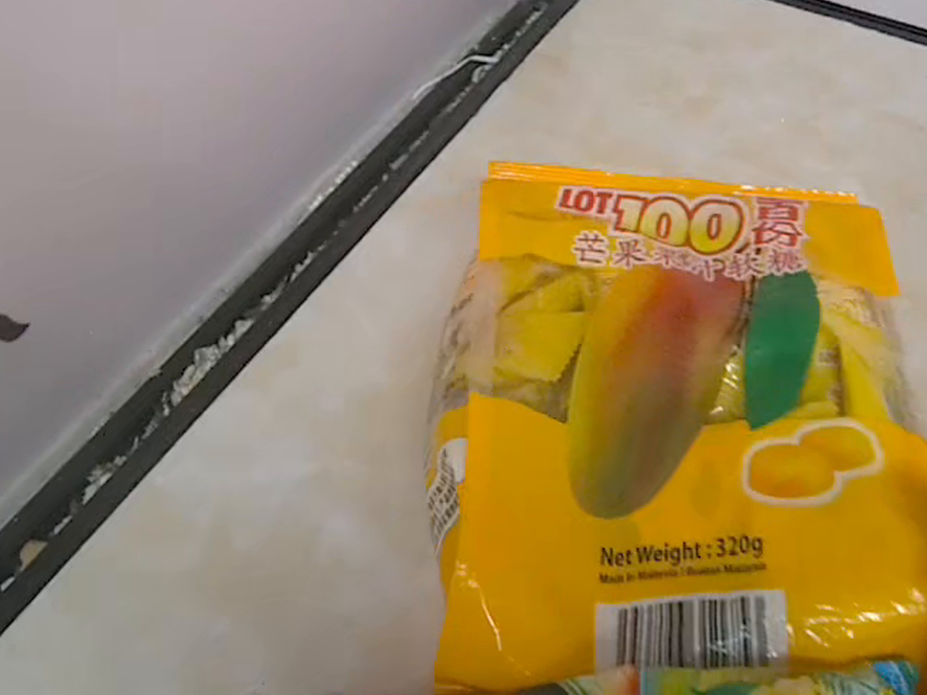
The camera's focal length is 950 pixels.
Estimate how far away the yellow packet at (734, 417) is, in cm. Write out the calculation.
True size ≈ 12.5 cm
Opposite edges: (432, 431), (906, 410)
Size in the image = √((906 − 432)² + (431 − 410)²) = 474 px
Distance from the camera = focal length × true size ÷ size in the image = 950 × 12.5 ÷ 474 = 25.1 cm
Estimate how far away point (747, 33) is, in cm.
50.0
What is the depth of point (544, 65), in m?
0.478
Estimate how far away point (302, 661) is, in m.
0.270
